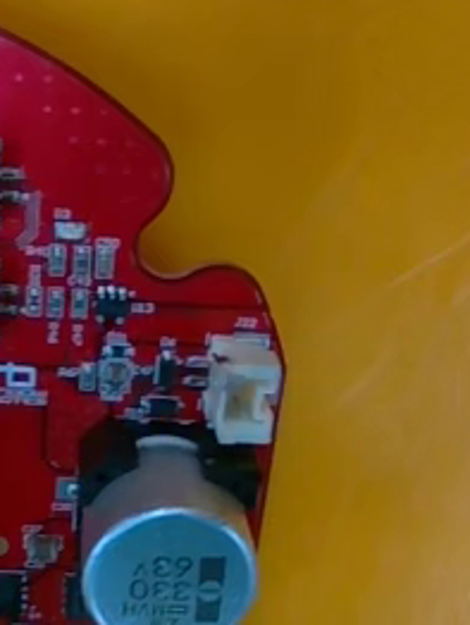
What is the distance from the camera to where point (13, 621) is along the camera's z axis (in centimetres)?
9.9

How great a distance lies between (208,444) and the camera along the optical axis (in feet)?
0.299

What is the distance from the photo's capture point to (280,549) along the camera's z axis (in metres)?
0.110

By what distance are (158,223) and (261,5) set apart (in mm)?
23

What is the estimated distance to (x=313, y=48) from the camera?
0.326ft

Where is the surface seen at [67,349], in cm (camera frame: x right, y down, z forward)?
(-1.6, 0.4, 8.9)

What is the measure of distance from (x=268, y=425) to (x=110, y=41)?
0.041m

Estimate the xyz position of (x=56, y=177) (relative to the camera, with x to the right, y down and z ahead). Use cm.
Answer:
(-1.6, -1.2, 8.4)

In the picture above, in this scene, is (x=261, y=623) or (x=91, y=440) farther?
(x=261, y=623)

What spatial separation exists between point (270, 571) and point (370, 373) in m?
0.026

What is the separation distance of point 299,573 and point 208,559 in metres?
0.033

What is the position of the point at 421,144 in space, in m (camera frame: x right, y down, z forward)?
(0.019, -0.017, 0.103)

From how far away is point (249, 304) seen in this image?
0.091 m

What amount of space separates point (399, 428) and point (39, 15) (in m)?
0.059

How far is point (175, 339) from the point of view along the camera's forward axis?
9.1cm

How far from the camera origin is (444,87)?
4.04 inches

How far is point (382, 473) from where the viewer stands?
110 mm

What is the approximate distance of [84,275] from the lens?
0.087 m
